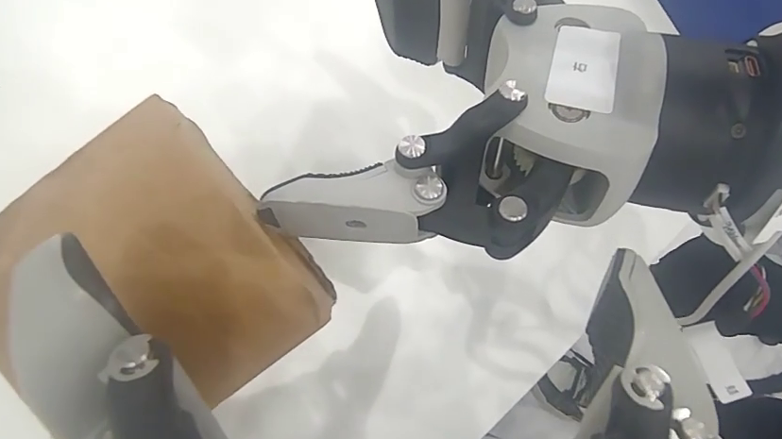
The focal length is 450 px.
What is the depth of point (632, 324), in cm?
9.7
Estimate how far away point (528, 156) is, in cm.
13.6
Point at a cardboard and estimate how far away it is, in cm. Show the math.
Location: (161, 214)
Edge pixels: (43, 178), (223, 398)
Span in the image = sqrt((223 - 43)**2 + (398 - 178)**2) = 284 px
Actual span ~ 7.6 cm
Depth = focal length * actual span / span in the image = 450 * 7.6 / 284 = 12.0 cm
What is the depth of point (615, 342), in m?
0.100
